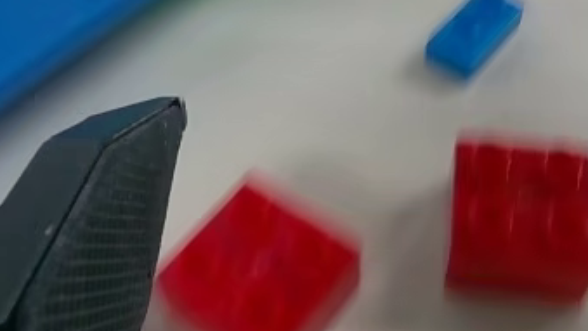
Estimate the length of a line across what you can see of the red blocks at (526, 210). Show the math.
True size ≈ 3.5 cm
Opposite edges: (521, 298), (531, 144)
Size in the image = √((531 - 521)² + (298 - 144)²) = 154 px
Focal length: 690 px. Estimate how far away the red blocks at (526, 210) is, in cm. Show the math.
Distance = focal length × true size / size in the image = 690 × 3.5 / 154 = 15.7 cm
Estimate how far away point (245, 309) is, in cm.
13.0
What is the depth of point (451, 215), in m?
0.153
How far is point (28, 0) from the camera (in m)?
0.159
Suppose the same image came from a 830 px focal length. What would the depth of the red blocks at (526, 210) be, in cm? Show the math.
Distance = focal length × true size / size in the image = 830 × 3.5 / 154 = 18.9 cm
